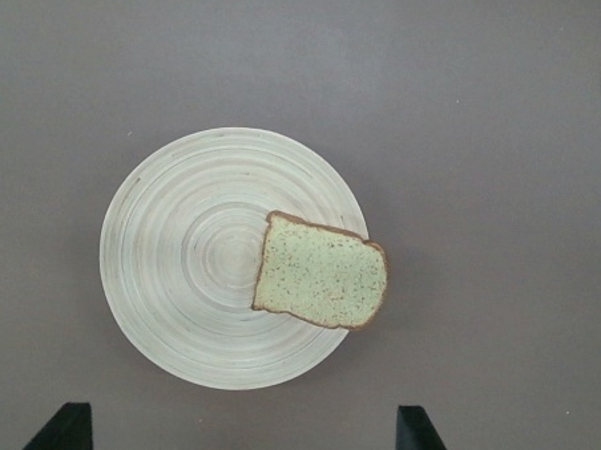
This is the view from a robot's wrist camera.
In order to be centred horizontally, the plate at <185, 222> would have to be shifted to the right.
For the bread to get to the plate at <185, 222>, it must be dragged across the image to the left.
